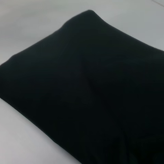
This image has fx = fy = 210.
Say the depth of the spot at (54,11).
42.6 cm.

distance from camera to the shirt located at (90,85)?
Somewhere near 28.8 cm.

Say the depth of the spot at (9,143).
23.2 cm from the camera.

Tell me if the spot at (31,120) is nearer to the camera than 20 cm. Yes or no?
no

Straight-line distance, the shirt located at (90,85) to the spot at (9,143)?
Straight line: 12.5 cm.

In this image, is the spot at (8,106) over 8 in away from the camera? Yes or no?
yes

